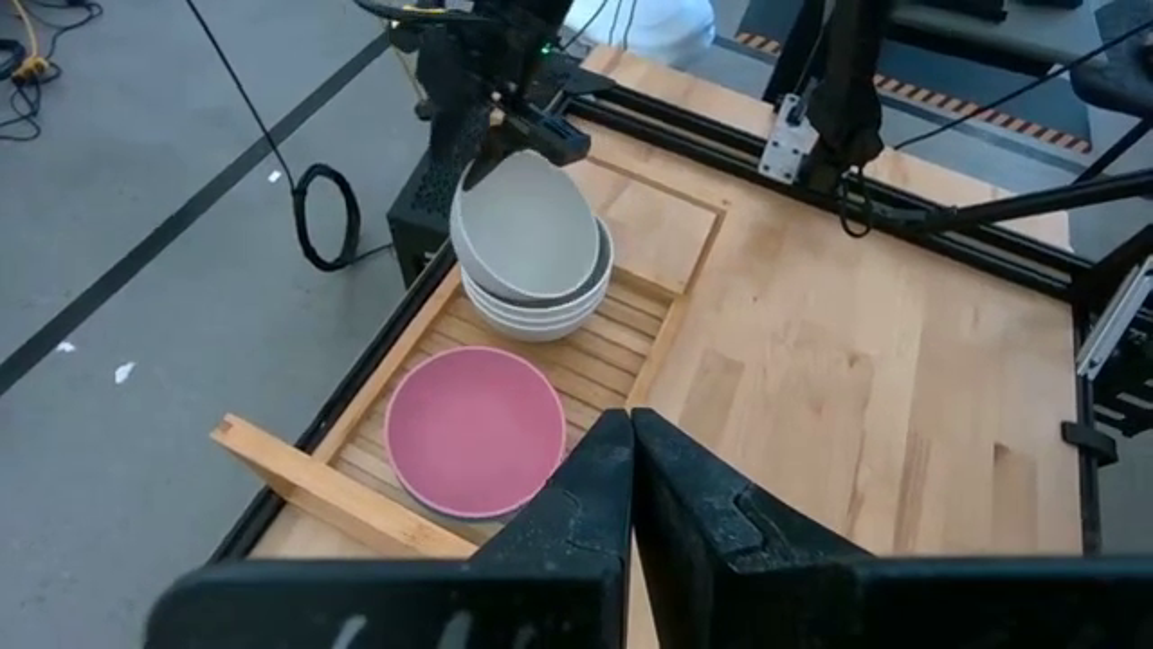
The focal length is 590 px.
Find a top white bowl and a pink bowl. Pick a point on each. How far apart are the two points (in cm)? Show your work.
Top white bowl: at (523, 222), depth ≈ 58.9 cm
Pink bowl: at (474, 417), depth ≈ 53.2 cm
Gap in the image plane ≈ 19.2 cm
Depth gap = 58.9 - 53.2 = 5.7 cm
Straight-line distance = √(gap in the image plane² + depth gap²) = √(19.2² + 5.7²) = 20.0 cm
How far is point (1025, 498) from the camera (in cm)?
61.1
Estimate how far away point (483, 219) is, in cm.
57.2
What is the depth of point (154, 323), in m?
1.501
